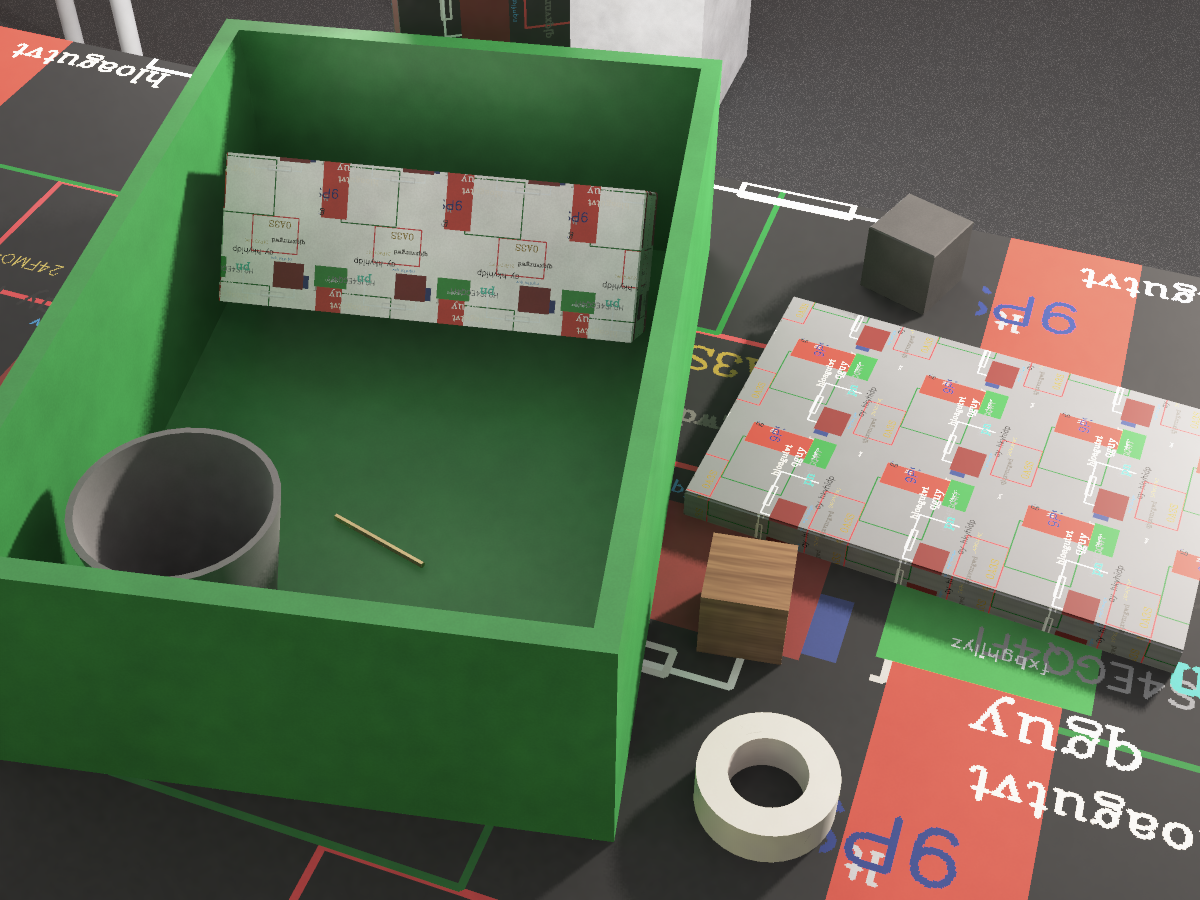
does the camera sit more than 50 cm from the cube at pixel [746, 598] Yes
how far past point [312, 233] is point [1146, 66], depth-wise
I need it in centimetres. 185.7
If you measured from the camera, would point [305, 378] or the cup at pixel [181, 509] be closer? cup at pixel [181, 509]
What's the spatial distance between the cube at pixel [746, 598] and the cup at pixel [181, 509], in centimetres? 24.7
Find the depth of point [1062, 570]. I need it in centimetres. 69.4
What depth would a depth sensor at the camera report for point [185, 130], in centimetres? 75.6
If you measured straight from point [123, 471] to point [312, 233] with a ruler, what would you get, in centimetres? 16.9
is point [781, 409] behind point [123, 471] depth-wise Yes
